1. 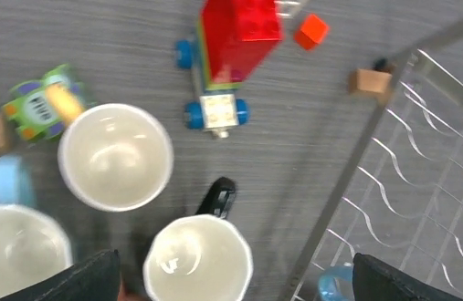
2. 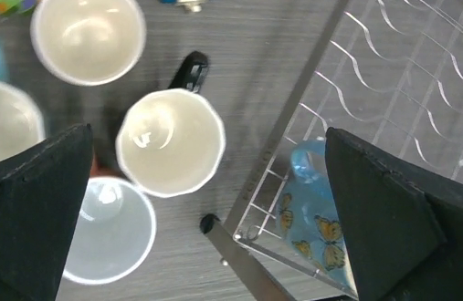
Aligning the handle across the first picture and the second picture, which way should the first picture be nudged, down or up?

up

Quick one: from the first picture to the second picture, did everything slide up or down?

up

